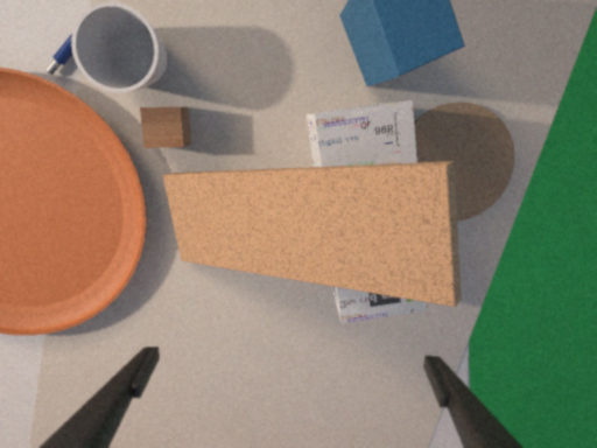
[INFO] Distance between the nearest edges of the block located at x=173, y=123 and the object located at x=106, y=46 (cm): 1.2 centimetres
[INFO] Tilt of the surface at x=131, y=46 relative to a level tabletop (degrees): 0°
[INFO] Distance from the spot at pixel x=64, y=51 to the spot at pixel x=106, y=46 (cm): 3.1 centimetres
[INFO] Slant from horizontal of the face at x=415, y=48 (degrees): 0°
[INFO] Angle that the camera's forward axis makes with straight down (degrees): 14°
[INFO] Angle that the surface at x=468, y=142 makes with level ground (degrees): 0°
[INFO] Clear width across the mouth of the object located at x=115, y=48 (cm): 4.8 centimetres
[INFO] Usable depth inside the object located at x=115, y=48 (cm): 4.6 centimetres
